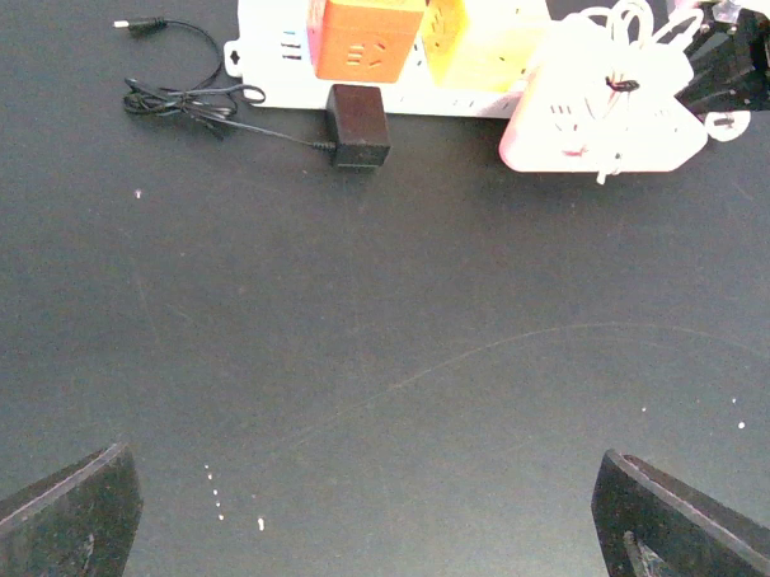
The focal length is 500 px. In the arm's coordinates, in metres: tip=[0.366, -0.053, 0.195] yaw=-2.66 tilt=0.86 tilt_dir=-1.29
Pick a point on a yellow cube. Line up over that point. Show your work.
Yellow cube: pixel (480, 43)
Spot straight below the gripper: (289, 503)
Offset right in the image ≈ 0.095 m
Offset up in the image ≈ 0.271 m
Image right, in the arm's axes = (cos(yaw), sin(yaw)) = (cos(-2.66), sin(-2.66)) = (-0.886, -0.463)
Image up, in the arm's axes = (-sin(yaw), cos(yaw)) = (0.463, -0.886)
Move = offset right × image right + offset up × image up = 0.095 × (-0.886, -0.463) + 0.271 × (0.463, -0.886) = (0.041, -0.284) m
Target = tip + move = (0.366, -0.053) + (0.041, -0.284) = (0.407, -0.337) m
Length of the move = √(0.041² + (-0.284)²) = 0.287 m
Lined up before the move (within 0.02 m)? 0.287 ≥ 0.02, so no
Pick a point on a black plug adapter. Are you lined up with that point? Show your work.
Black plug adapter: pixel (356, 117)
Spot straight below the gripper: (289, 503)
Offset right in the image ≈ 0.024 m
Offset up in the image ≈ 0.231 m
Image right, in the arm's axes = (cos(yaw), sin(yaw)) = (cos(-2.66), sin(-2.66)) = (-0.886, -0.463)
Image up, in the arm's axes = (-sin(yaw), cos(yaw)) = (0.463, -0.886)
Move = offset right × image right + offset up × image up = 0.024 × (-0.886, -0.463) + 0.231 × (0.463, -0.886) = (0.086, -0.216) m
Target = tip + move = (0.366, -0.053) + (0.086, -0.216) = (0.452, -0.269) m
Length of the move = √(0.086² + (-0.216)²) = 0.232 m
Lined up (within 0.02 m)? 0.232 ≥ 0.02, so no
